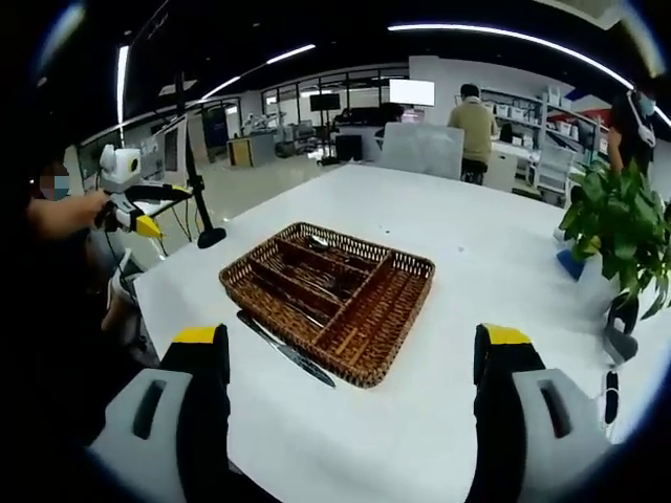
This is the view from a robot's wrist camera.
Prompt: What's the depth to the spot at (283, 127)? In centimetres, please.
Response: around 508.5 centimetres

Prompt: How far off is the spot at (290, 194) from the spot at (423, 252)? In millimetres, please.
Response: around 597 millimetres

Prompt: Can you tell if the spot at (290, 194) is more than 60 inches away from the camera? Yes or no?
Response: no

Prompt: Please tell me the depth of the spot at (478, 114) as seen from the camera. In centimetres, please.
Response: around 172.3 centimetres

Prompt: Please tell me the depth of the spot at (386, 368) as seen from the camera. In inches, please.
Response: around 9.8 inches

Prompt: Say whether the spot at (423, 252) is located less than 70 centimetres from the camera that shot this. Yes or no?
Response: yes

